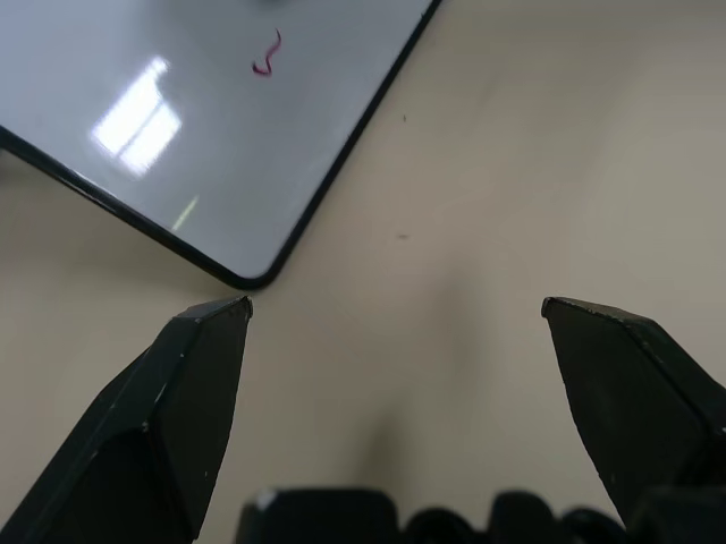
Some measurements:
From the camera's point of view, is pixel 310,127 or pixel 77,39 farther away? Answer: pixel 310,127
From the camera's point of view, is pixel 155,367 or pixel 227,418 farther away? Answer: pixel 227,418
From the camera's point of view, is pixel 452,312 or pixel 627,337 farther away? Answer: pixel 452,312
